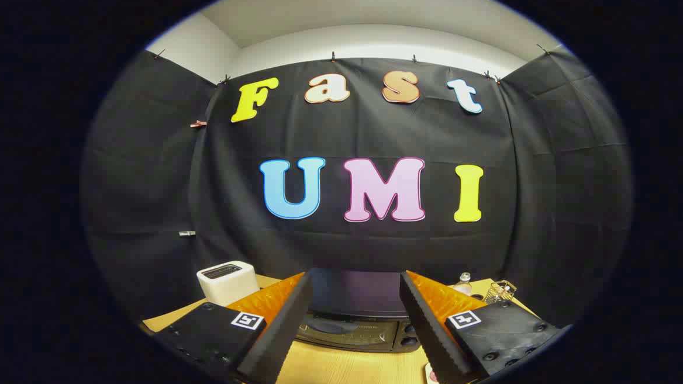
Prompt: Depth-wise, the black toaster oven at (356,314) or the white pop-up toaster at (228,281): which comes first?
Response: black toaster oven

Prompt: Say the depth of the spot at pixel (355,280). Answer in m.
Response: 0.448

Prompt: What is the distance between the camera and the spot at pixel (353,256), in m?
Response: 0.807

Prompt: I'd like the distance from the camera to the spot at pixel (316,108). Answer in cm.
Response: 86.4

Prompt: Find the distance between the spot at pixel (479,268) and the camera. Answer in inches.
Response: 28.5

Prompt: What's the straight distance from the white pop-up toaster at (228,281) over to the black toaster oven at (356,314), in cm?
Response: 41.9

